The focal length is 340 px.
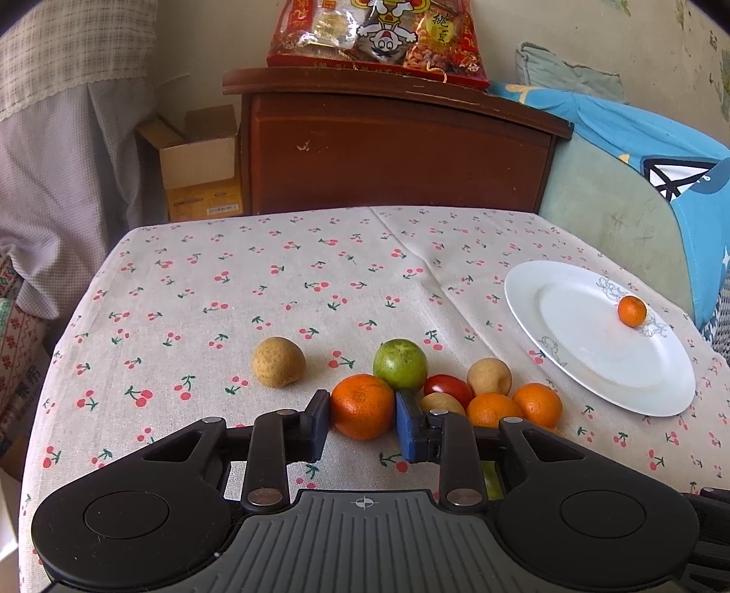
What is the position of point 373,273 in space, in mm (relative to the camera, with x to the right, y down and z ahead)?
(6, -35, 280)

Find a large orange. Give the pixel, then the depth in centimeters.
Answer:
(362, 406), 13.4 centimeters

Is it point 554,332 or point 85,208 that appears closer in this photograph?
point 554,332

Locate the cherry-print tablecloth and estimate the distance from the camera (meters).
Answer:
[274, 283], 0.254 meters

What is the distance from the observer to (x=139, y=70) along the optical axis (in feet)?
1.144

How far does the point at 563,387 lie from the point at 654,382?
0.097 m

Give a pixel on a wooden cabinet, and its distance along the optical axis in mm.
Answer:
[397,151], 384 mm

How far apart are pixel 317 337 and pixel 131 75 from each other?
20.53 inches

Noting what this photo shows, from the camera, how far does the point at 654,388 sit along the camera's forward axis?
0.184 meters

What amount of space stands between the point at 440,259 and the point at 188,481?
0.279m

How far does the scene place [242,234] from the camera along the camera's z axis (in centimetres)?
31.3

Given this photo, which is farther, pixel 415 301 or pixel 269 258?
pixel 269 258

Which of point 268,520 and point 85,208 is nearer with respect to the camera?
point 268,520

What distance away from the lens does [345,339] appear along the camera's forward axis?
213 millimetres

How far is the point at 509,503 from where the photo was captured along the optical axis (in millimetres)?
56

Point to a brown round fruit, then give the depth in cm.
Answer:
(277, 361), 16.4 cm

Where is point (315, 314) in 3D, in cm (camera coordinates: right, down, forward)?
(-3.4, -0.1, 22.9)

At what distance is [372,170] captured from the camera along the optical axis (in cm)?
39.2

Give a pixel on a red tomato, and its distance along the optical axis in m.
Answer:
(448, 390), 0.161 m

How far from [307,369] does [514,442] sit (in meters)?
0.132

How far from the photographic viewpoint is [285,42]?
0.419 meters

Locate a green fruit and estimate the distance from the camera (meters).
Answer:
[400, 364], 0.164 meters

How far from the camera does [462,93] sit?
33.9cm
